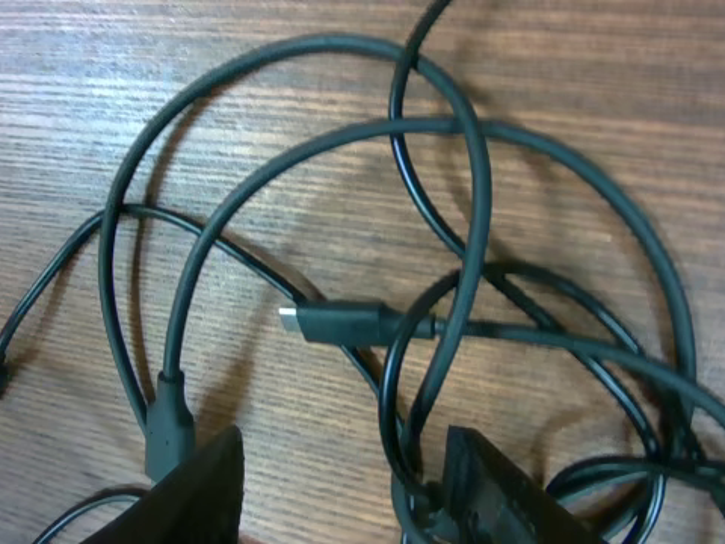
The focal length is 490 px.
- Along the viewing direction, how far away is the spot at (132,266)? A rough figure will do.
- 15 centimetres.
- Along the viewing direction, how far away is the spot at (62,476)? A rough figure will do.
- 16 centimetres.
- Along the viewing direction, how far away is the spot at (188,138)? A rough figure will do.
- 14 centimetres.
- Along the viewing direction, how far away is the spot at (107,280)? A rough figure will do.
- 15 centimetres.
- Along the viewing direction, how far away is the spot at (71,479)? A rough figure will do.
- 16 centimetres.
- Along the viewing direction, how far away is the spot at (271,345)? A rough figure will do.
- 14 centimetres.
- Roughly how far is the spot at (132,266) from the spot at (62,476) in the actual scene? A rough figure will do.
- 8 centimetres.
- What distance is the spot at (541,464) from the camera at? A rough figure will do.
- 13 centimetres.
